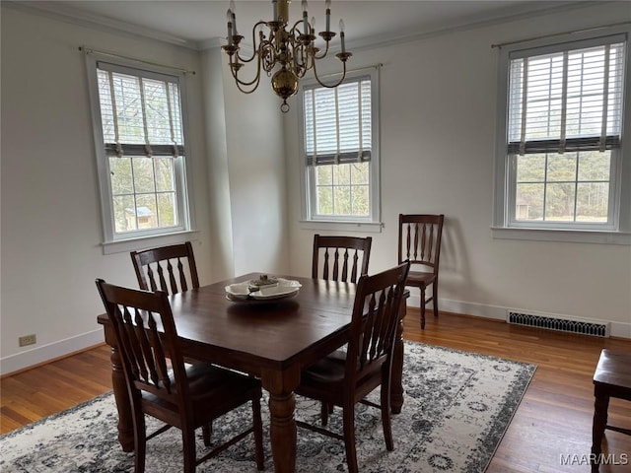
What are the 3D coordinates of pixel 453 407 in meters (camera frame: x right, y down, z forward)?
(0.80, 1.00, 2.62)

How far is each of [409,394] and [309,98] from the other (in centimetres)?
341

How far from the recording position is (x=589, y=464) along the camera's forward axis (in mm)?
2072

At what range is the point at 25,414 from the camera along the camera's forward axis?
272 centimetres

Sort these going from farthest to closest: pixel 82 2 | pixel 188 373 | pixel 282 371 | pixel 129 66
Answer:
pixel 129 66 → pixel 82 2 → pixel 188 373 → pixel 282 371

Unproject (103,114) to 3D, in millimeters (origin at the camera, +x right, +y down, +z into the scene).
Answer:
(-1776, -1018, 3748)

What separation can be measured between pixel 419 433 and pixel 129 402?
4.86 feet

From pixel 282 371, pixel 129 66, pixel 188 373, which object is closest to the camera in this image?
pixel 282 371

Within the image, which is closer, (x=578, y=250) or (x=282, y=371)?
(x=282, y=371)

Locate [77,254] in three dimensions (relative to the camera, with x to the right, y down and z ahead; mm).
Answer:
(-1936, 148, 3645)

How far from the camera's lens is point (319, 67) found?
487 centimetres

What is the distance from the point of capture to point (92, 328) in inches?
150

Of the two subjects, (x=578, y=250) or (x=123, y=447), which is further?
(x=578, y=250)

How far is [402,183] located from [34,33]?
3.32m

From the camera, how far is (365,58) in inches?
179

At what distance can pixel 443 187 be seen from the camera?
427cm

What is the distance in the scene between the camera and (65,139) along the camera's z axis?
11.5 feet

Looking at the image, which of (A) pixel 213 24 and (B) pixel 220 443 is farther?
(A) pixel 213 24

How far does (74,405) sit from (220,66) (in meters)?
3.15

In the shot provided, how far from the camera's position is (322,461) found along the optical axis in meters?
2.15

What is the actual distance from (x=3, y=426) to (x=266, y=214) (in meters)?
3.03

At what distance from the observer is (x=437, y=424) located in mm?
2455

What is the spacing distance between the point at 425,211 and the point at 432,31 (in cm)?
166
